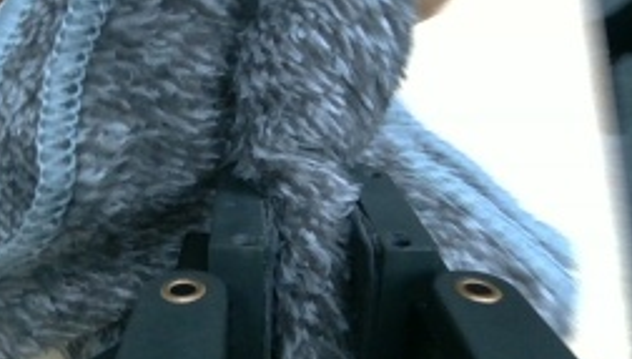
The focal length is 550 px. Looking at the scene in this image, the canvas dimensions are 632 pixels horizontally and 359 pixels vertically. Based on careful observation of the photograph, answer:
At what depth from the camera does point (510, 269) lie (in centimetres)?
10.2

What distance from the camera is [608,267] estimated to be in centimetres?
28.6

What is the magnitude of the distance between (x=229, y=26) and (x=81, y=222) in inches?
1.49

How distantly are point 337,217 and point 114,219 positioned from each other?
0.035 metres

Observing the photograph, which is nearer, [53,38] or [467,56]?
[53,38]

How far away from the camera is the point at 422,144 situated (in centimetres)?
10.3

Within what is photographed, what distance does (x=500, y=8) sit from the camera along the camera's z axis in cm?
34.8

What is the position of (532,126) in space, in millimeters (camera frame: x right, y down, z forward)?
(116, -29, 309)

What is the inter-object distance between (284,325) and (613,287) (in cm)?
25.0

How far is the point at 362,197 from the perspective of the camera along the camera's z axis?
87 mm

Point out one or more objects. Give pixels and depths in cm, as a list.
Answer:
- grey cloth (274, 81): 8.2 cm

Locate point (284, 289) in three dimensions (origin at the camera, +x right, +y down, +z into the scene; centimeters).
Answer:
(-0.5, 1.6, 8.1)

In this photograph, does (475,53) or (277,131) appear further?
(475,53)

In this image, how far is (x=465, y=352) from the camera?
62mm

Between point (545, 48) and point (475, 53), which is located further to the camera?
point (545, 48)

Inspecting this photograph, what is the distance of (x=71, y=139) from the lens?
7.6 centimetres

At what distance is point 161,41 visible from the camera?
3.11 inches

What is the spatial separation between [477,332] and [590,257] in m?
0.248
